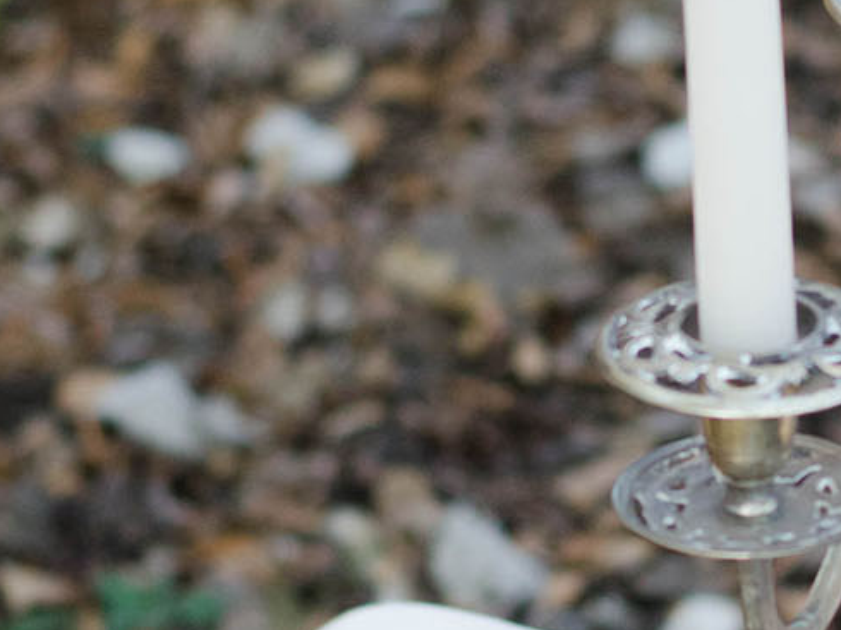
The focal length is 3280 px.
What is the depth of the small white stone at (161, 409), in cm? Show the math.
Endpoints: (67, 391), (255, 432)
Physical span ≈ 17.9 cm
Span in pixels = √((255 − 67)² + (432 − 391)²) = 192 px
Distance = focal length × physical span / span in pixels = 3280 × 17.9 / 192 = 305.8 cm
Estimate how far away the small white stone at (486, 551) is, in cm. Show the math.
Endpoints: (440, 509), (535, 598)
Physical span ≈ 11.5 cm
Span in pixels = √((535 − 440)² + (598 − 509)²) = 130 px
Distance = focal length × physical span / span in pixels = 3280 × 11.5 / 130 = 290.2 cm
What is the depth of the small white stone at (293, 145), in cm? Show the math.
Endpoints: (243, 145), (353, 145)
Physical span ≈ 11.2 cm
Span in pixels = 353 − 243 = 110 px
Distance = focal length × physical span / span in pixels = 3280 × 11.2 / 110 = 334.0 cm
